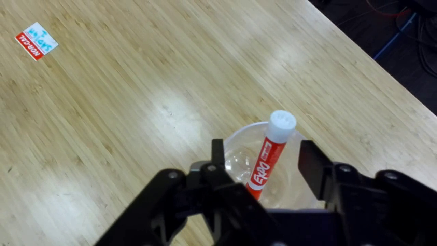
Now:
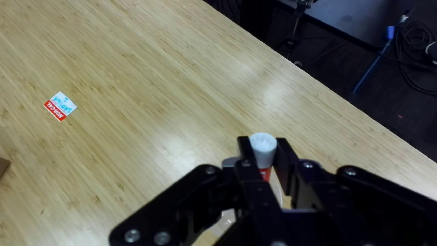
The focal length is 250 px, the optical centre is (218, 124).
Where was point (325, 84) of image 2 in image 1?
hidden
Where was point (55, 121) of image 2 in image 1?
[30, 60]
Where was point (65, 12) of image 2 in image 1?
out of view
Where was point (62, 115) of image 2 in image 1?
[39, 53]
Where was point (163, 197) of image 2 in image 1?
on the gripper
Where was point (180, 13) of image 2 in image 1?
out of view
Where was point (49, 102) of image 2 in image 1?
[22, 35]
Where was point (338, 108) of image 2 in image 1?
[377, 81]
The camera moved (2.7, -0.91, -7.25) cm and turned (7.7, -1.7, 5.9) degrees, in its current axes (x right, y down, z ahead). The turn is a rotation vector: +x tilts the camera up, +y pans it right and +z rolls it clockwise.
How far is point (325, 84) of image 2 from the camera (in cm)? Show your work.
Match in image 1: hidden, so can't triangulate
Estimated depth ≈ 135.2 cm
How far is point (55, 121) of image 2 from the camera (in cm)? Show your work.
Match in image 1: (30, 60)
Lens distortion: small
Without the rotation = (30, 60) rotated by (-7.7, 1.7, -5.9) degrees = (41, 114)
Disparity in x = 41 - 55 = -14 px
Pixels from centre = 41 - 218 = -177 px
Depth = (focal length * move right - pixels from centre * move ahead) / disparity = (250 * 2.7 - (-177) * (-7.25)) / (-14) = (675 - 1283.25) / (-14) = -608.25 / (-14) = 43.4 cm
